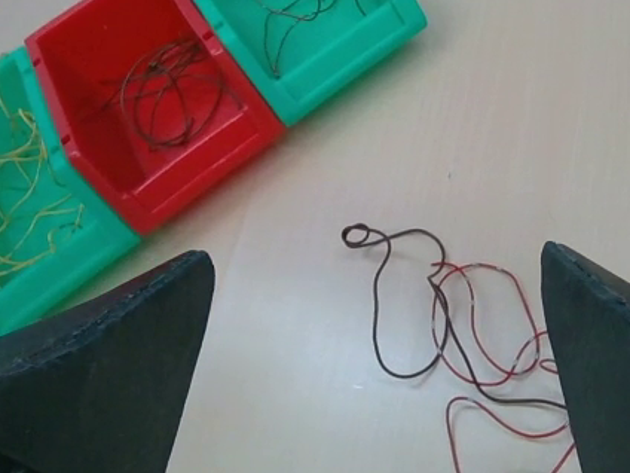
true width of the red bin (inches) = 4.7
